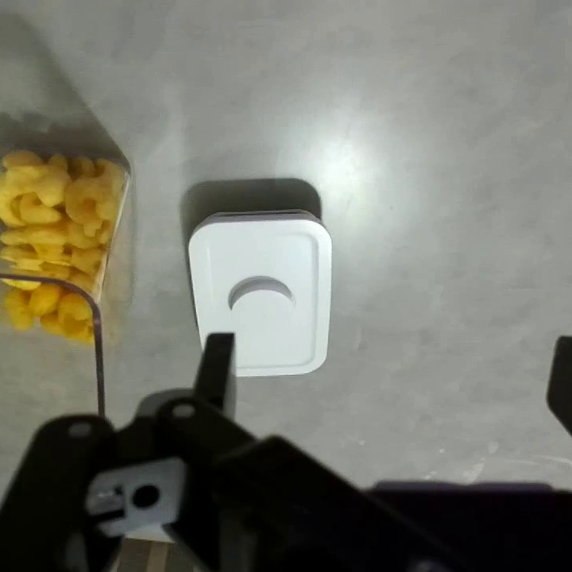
the white lid how wide
~4.2 inches
Work out how far the white lid is from the camera's viewpoint.
~17.2 inches
